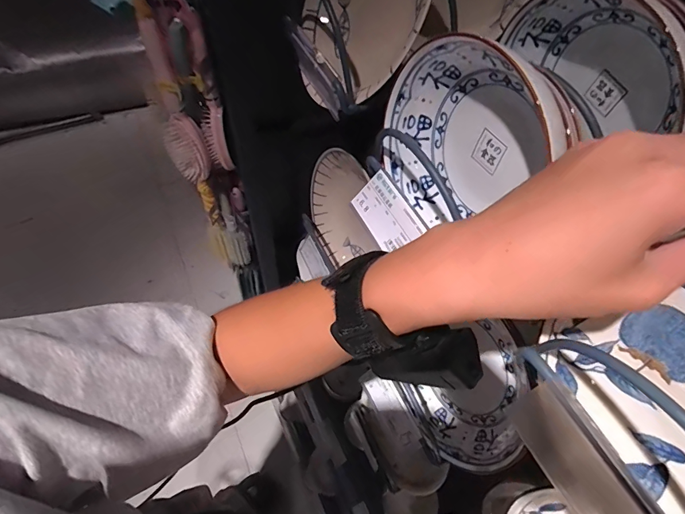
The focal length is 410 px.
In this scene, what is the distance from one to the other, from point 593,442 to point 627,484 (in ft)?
0.070

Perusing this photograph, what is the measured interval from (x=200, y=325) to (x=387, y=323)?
0.147m

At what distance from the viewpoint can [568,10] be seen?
29.6cm

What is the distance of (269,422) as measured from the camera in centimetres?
135.8

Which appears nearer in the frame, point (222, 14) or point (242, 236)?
point (222, 14)

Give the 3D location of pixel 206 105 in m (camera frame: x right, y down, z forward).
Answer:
(-0.202, -0.225, 0.612)

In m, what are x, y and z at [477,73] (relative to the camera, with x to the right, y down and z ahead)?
(0.094, -0.129, 0.287)

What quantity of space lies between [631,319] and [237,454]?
53.03 inches

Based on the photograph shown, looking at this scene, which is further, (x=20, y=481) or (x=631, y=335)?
(x=631, y=335)

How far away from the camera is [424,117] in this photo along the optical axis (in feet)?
1.107

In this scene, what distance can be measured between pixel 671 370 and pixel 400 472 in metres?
0.521

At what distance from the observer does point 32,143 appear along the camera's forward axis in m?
2.276

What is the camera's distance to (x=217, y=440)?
130.8 centimetres

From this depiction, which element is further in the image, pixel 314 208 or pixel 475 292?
pixel 314 208

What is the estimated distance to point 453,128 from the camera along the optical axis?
0.327m

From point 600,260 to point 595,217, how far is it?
18 mm

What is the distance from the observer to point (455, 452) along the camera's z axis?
444 mm

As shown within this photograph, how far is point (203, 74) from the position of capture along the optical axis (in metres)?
0.574

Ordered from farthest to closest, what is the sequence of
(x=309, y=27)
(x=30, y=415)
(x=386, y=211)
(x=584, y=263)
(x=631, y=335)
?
(x=309, y=27), (x=386, y=211), (x=631, y=335), (x=30, y=415), (x=584, y=263)

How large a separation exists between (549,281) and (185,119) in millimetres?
583

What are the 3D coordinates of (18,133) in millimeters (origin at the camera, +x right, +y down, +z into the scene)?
(-1740, -663, 2204)

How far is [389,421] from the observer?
18.71 inches

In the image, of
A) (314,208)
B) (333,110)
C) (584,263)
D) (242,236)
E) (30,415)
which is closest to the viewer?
(584,263)
